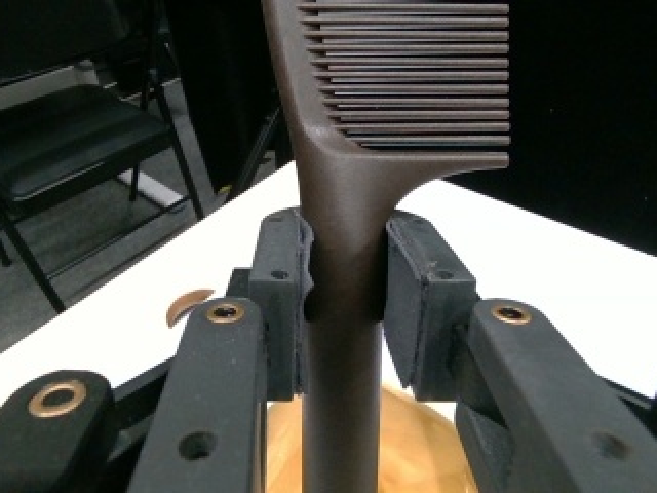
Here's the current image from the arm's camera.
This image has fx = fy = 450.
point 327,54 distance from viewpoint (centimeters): 10
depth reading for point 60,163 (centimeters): 93
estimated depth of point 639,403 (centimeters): 7
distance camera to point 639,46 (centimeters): 79
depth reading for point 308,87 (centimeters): 10
